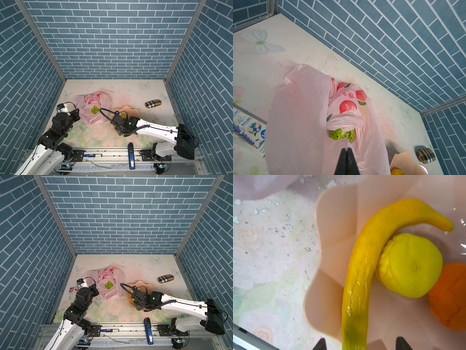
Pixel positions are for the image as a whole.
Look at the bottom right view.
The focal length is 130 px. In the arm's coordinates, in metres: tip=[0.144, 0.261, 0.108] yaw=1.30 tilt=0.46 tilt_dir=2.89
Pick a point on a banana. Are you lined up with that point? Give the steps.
Banana: pixel (363, 259)
Going straight down, the gripper lands at: (358, 329)
Error right in the image: about 0.004 m
Error up in the image: about 0.056 m
Image right, in the arm's axes = (cos(yaw), sin(yaw)) = (cos(1.30), sin(1.30)) = (0.267, 0.964)
Image up, in the arm's axes = (-sin(yaw), cos(yaw)) = (-0.964, 0.267)
Move = error right * image right + error up * image up = 0.004 * (0.267, 0.964) + 0.056 * (-0.964, 0.267) = (-0.053, 0.019) m
Target = tip + move = (0.144, 0.261) + (-0.053, 0.019) = (0.091, 0.280) m
Distance to move = sqrt((-0.053)^2 + 0.019^2) = 0.056 m
Lined up (within 0.02 m)? 0.056 >= 0.02, so no
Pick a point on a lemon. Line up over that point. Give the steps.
Lemon: pixel (411, 265)
Going straight down, the gripper lands at: (358, 329)
Error right in the image: about 0.050 m
Error up in the image: about 0.052 m
Image right, in the arm's axes = (cos(yaw), sin(yaw)) = (cos(1.30), sin(1.30)) = (0.267, 0.964)
Image up, in the arm's axes = (-sin(yaw), cos(yaw)) = (-0.964, 0.267)
Move = error right * image right + error up * image up = 0.050 * (0.267, 0.964) + 0.052 * (-0.964, 0.267) = (-0.037, 0.062) m
Target = tip + move = (0.144, 0.261) + (-0.037, 0.062) = (0.107, 0.323) m
Distance to move = sqrt((-0.037)^2 + 0.062^2) = 0.072 m
Lined up to begin with (within 0.02 m)? 0.072 >= 0.02, so no
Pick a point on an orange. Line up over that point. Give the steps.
Orange: pixel (461, 295)
Going straight down, the gripper lands at: (358, 329)
Error right in the image: about 0.098 m
Error up in the image: about 0.026 m
Image right, in the arm's axes = (cos(yaw), sin(yaw)) = (cos(1.30), sin(1.30)) = (0.267, 0.964)
Image up, in the arm's axes = (-sin(yaw), cos(yaw)) = (-0.964, 0.267)
Move = error right * image right + error up * image up = 0.098 * (0.267, 0.964) + 0.026 * (-0.964, 0.267) = (0.001, 0.101) m
Target = tip + move = (0.144, 0.261) + (0.001, 0.101) = (0.145, 0.362) m
Distance to move = sqrt(0.001^2 + 0.101^2) = 0.101 m
Lined up to begin with (within 0.02 m)? 0.101 >= 0.02, so no
